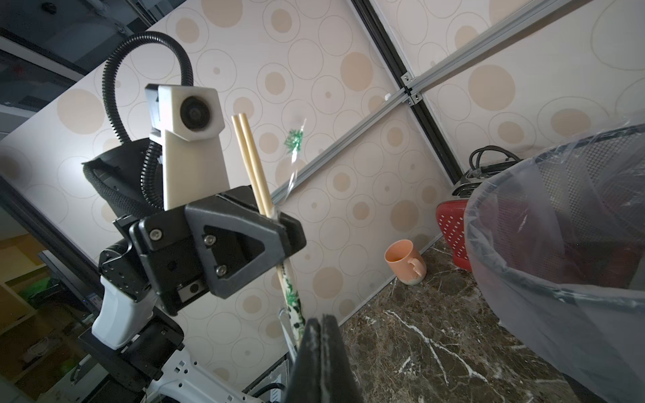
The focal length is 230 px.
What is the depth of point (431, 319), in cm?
52.9
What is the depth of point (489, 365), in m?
0.39
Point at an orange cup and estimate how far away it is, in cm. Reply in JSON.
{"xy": [404, 259], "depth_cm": 60.3}
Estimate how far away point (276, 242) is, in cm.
12.1
